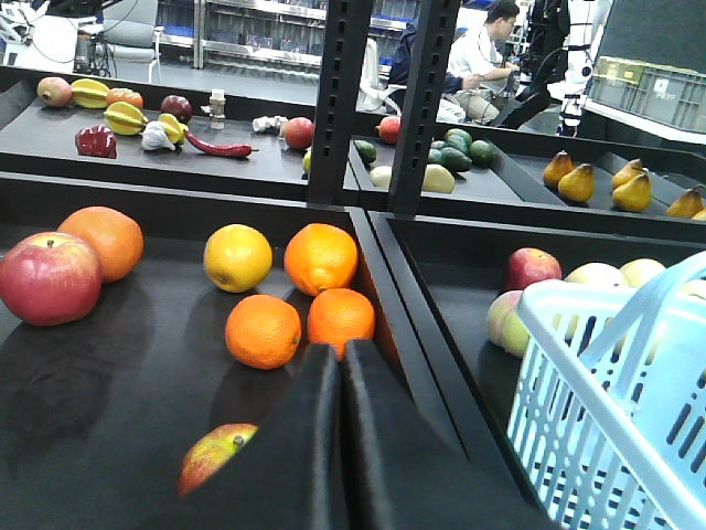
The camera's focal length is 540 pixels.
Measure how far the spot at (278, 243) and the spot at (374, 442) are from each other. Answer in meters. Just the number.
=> 0.753
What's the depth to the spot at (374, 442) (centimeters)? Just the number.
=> 7.8
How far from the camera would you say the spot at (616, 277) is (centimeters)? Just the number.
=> 73.0
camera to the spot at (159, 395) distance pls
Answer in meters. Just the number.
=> 0.494
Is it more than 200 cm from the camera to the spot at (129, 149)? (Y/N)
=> N
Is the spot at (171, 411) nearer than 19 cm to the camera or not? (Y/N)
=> N
